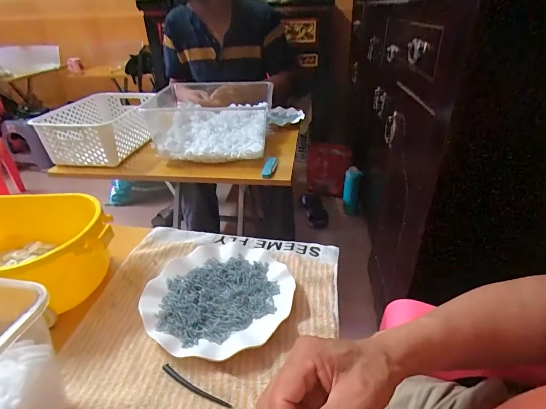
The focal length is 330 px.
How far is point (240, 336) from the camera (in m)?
0.415
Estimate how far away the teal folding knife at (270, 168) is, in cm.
77.7
